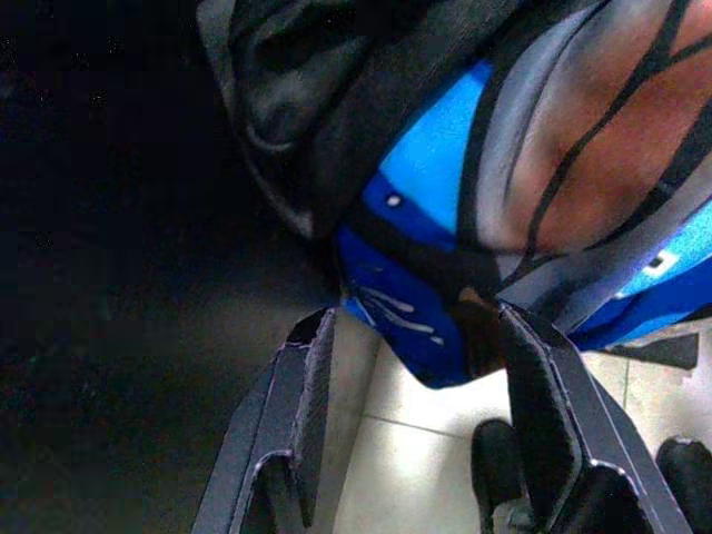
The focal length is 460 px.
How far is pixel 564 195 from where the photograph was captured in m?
0.119

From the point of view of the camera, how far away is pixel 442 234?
16.1cm

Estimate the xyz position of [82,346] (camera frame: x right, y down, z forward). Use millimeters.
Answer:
(-71, 19, 115)

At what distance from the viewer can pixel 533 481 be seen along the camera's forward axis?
0.086m

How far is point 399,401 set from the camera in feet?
2.148

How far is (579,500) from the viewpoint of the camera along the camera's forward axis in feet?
0.235

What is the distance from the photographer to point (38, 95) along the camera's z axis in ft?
0.304

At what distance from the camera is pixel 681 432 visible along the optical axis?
1.936 feet

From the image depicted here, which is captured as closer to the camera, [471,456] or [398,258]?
[398,258]

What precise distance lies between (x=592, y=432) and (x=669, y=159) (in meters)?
0.061

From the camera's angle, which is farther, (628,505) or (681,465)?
(681,465)

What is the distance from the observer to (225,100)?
153mm

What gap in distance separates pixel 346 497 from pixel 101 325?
604mm

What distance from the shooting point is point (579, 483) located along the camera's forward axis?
2.76 inches

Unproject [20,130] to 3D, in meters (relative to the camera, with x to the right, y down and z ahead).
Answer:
(-0.068, -0.028, 0.091)

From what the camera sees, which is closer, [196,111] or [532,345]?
[532,345]

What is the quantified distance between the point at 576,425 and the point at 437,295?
12.8 centimetres

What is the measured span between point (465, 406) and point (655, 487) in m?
0.603

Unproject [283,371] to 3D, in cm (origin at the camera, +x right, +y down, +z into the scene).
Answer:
(-1.4, 1.9, 8.5)

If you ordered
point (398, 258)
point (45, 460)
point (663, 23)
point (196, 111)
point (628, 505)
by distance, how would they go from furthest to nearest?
point (398, 258)
point (196, 111)
point (45, 460)
point (663, 23)
point (628, 505)

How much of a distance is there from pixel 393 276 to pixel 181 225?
9.7 centimetres

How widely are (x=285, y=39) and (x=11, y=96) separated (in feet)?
0.263

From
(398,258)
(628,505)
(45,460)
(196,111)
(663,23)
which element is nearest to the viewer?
(628,505)
